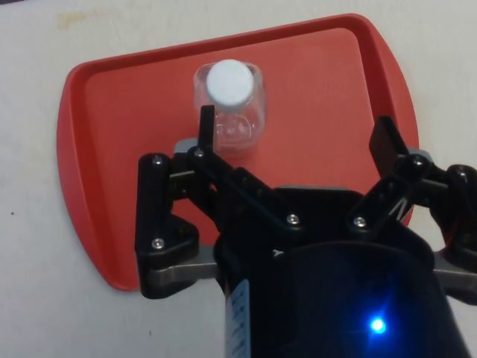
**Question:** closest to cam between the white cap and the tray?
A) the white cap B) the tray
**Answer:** A

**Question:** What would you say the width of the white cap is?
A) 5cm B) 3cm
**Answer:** B

